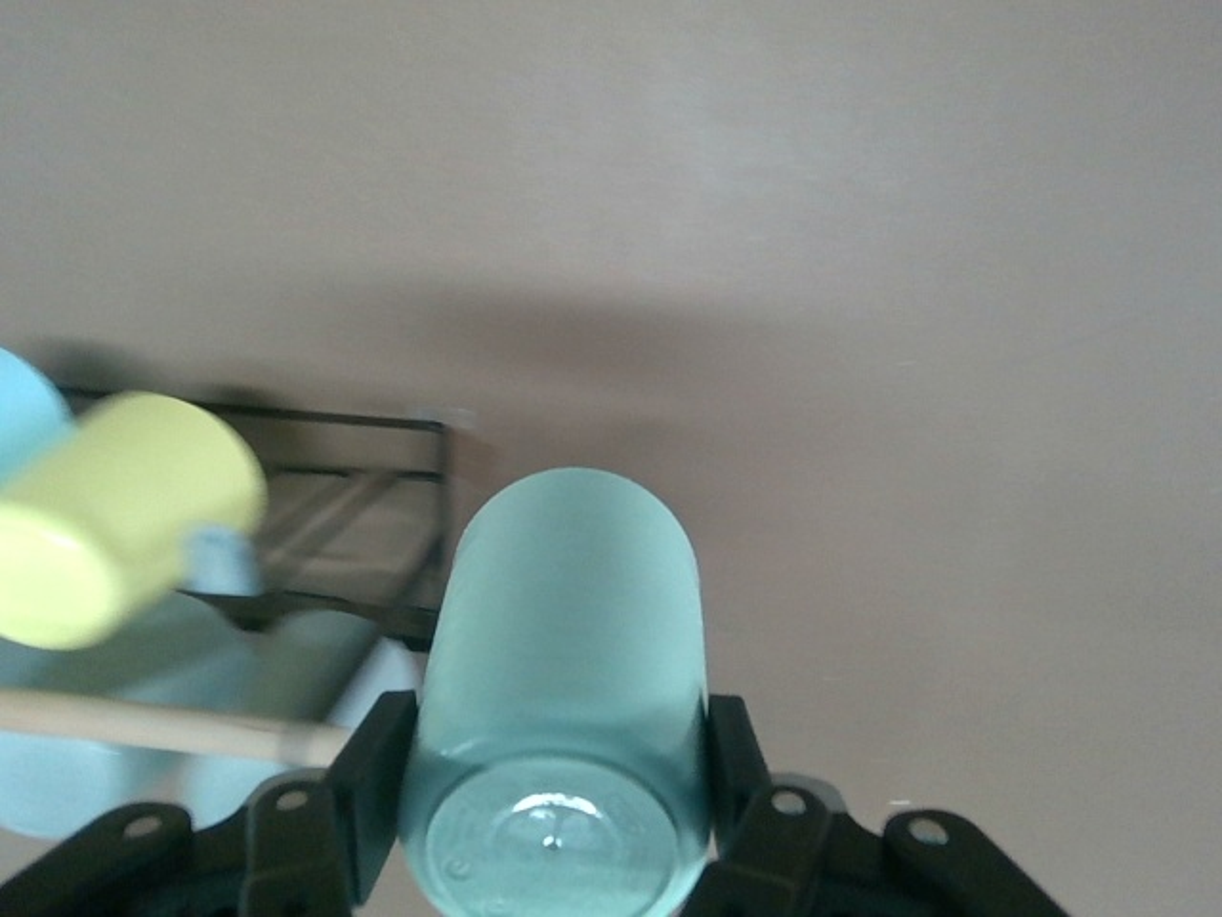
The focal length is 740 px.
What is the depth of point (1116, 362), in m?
0.36
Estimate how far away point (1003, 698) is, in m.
0.42
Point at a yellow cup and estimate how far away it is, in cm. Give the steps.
Position in the image: (100, 516)
Edge pixels: (56, 447), (163, 593)
Span in pixels = sqrt((163 - 56)**2 + (593 - 447)**2) = 181 px
True span ~ 6.4 cm
Distance from the camera = focal length * true span / span in pixels = 740 * 6.4 / 181 = 26.2 cm
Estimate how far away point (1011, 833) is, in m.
0.45
